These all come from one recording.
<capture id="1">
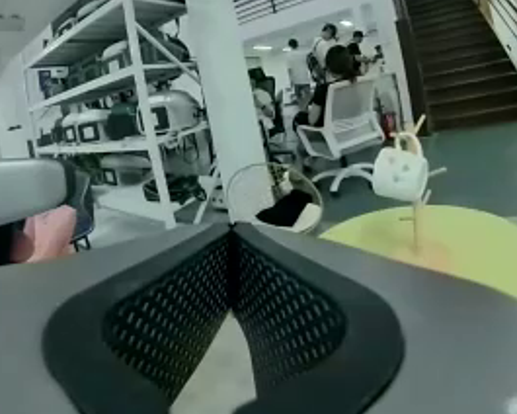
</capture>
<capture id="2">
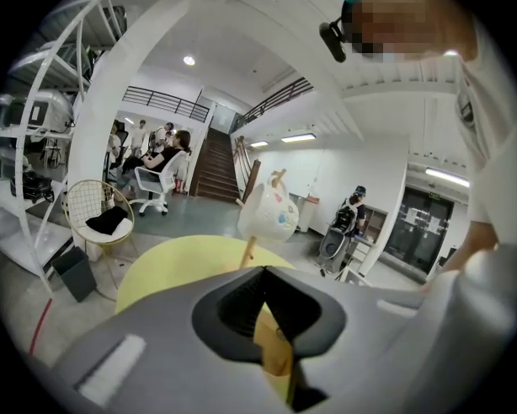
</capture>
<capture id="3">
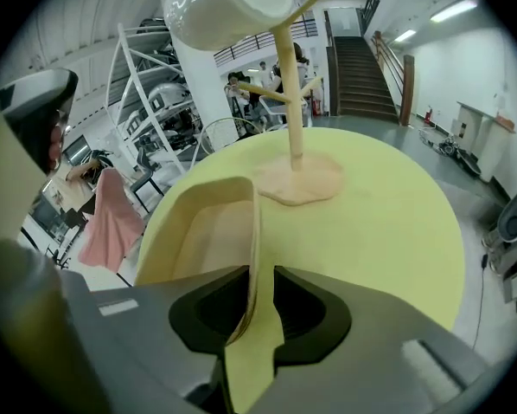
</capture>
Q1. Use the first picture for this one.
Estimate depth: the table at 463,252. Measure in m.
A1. 0.67 metres

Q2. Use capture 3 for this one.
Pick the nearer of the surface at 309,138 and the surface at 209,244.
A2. The surface at 209,244

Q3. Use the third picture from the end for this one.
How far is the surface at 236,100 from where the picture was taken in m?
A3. 1.73 metres

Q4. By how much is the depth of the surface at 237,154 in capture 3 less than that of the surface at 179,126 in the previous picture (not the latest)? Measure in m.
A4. 4.28 metres

